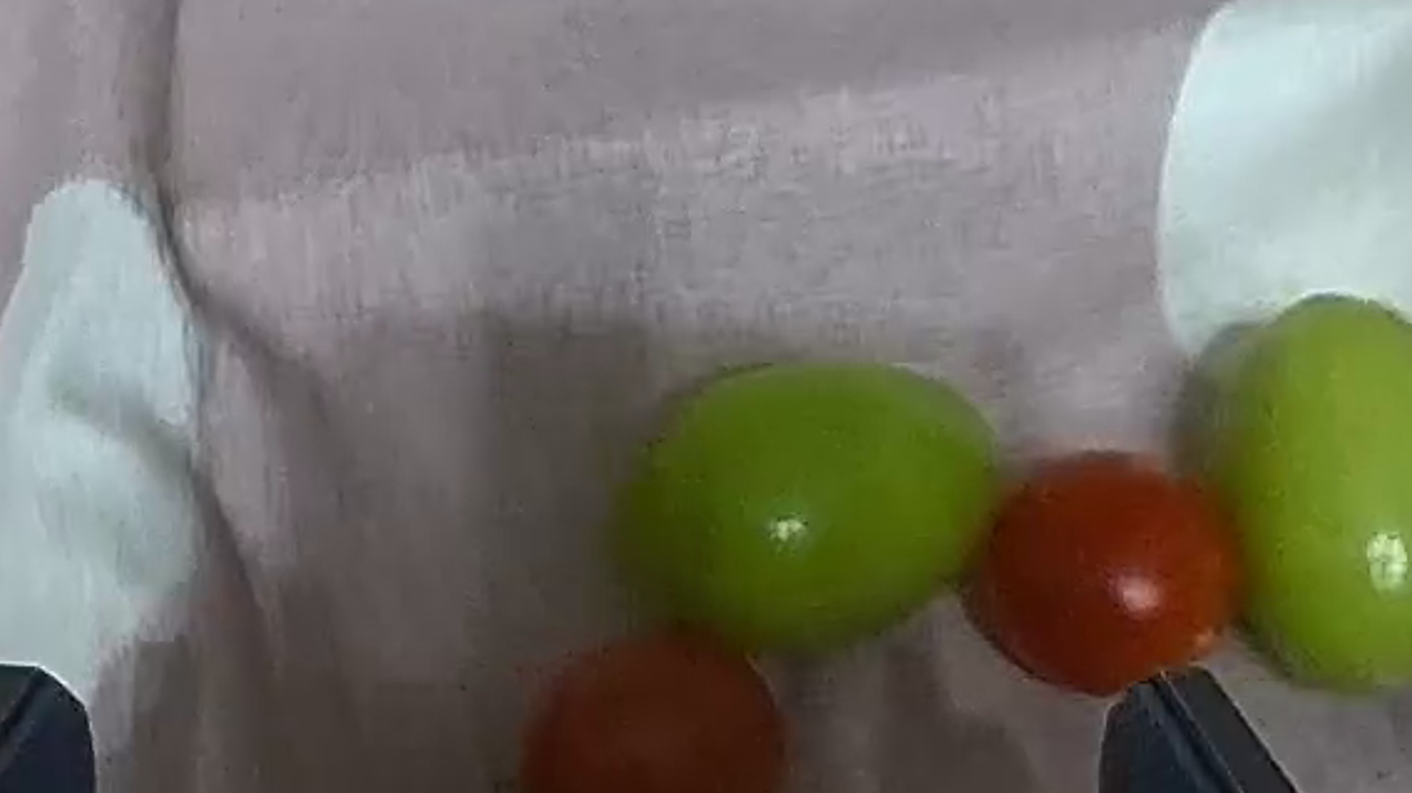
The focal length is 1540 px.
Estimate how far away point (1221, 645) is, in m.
0.177
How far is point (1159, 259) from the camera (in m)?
0.203
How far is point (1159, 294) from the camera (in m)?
0.203
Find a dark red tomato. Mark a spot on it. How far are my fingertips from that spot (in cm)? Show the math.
Where the fingertips would meet: pixel (597, 671), depth ≈ 13.1 cm
Dark red tomato: pixel (1102, 575), depth ≈ 16.5 cm
Forward = object depth - fingertip depth = 16.5 - 13.1 = 3.4 cm
Right of the fingertips ≈ 5.7 cm
Down from the fingertips ≈ 0.0 cm
Straight-line distance = √(forward² + right² + down²) = √(3.4² + 5.7² + 0.0²) = 6.6 cm
